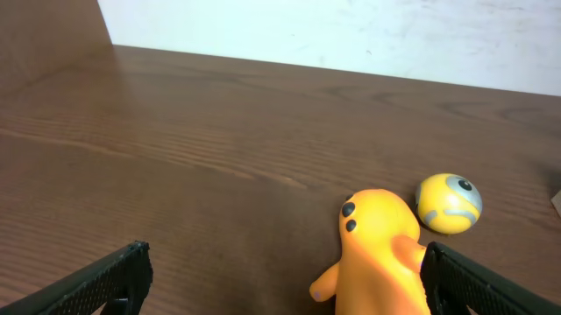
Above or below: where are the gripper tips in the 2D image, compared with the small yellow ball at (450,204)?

In the 2D image, the gripper tips are below the small yellow ball at (450,204).

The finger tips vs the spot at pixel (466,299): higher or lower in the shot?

In the shot, the finger tips appear higher than the spot at pixel (466,299).

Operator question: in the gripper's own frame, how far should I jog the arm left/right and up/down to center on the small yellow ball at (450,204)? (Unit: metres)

It's 0.150 metres right and 0.076 metres down.

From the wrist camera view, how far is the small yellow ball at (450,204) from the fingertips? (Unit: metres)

0.218 metres away.

